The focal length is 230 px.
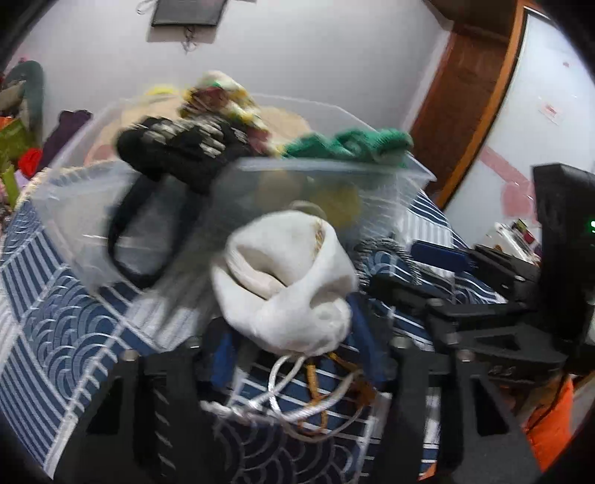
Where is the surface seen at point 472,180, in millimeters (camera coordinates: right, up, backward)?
(985, 343, -979)

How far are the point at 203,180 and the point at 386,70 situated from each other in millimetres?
2070

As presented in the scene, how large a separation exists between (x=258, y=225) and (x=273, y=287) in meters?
0.027

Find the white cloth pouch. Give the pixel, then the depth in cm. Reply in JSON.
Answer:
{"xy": [286, 282], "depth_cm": 9.4}

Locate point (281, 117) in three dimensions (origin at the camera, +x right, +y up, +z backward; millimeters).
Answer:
(-19, 142, -236)

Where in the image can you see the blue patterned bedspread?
[67,335]

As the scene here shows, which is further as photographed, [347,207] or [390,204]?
[390,204]

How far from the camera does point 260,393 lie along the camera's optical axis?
9.2cm

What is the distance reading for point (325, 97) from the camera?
1451mm

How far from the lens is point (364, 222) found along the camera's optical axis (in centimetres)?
16.6

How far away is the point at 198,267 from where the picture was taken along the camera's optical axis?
5.00 inches

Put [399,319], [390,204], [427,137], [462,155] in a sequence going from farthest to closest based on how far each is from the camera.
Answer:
[427,137] > [462,155] > [390,204] > [399,319]

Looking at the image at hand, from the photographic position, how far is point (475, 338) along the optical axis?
69 millimetres

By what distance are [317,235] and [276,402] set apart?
0.273 feet

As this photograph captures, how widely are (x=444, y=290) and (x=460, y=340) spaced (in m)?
0.121

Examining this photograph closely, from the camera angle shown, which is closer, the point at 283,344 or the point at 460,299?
the point at 283,344

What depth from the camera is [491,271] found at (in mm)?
128

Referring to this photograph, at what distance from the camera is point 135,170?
66 millimetres

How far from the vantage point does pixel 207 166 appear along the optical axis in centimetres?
7.0
